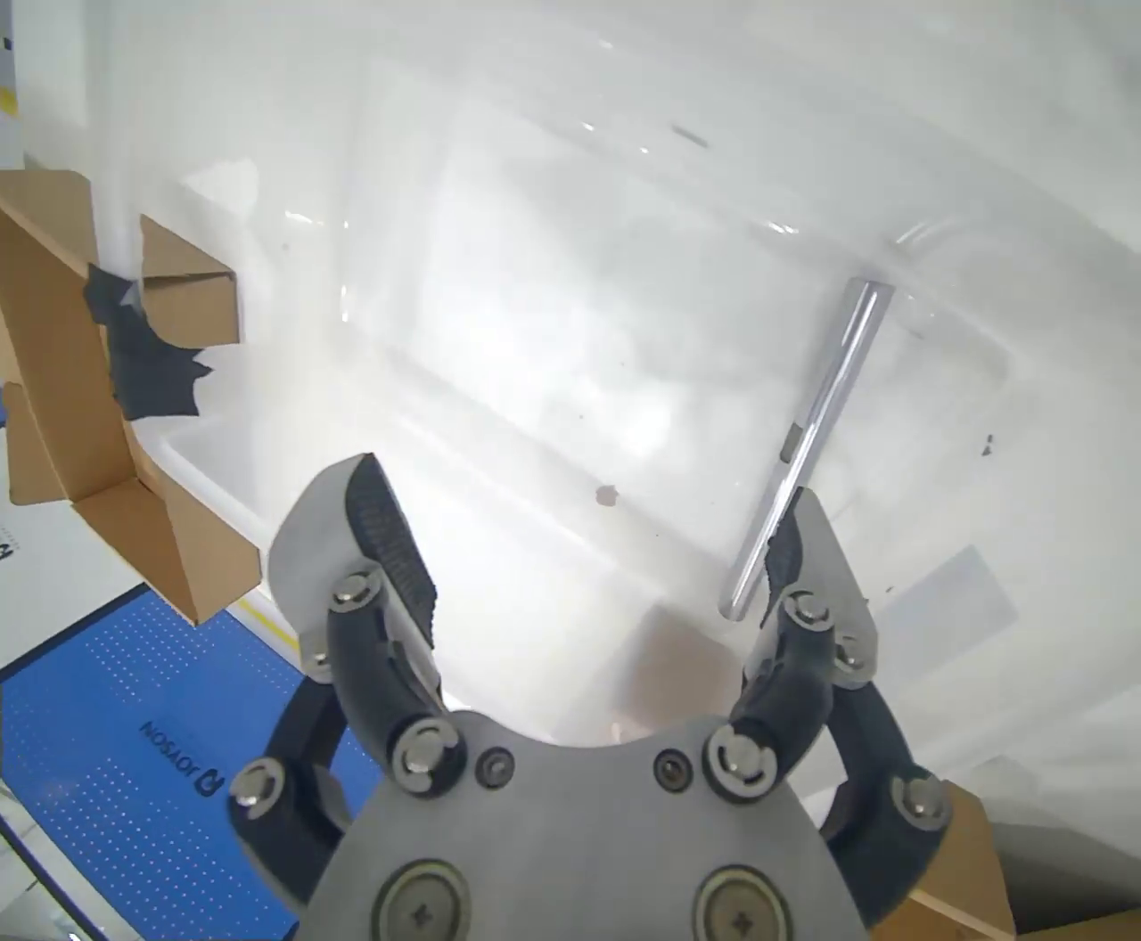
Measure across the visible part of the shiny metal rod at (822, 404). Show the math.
True size: about 15.0 cm
Edges: (734, 620), (873, 281)
Apparent size = sqrt((873 - 734)^2 + (620 - 281)^2) = 366 px
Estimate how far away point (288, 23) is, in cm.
16.2
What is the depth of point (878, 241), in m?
0.125
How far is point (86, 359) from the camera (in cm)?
34.5
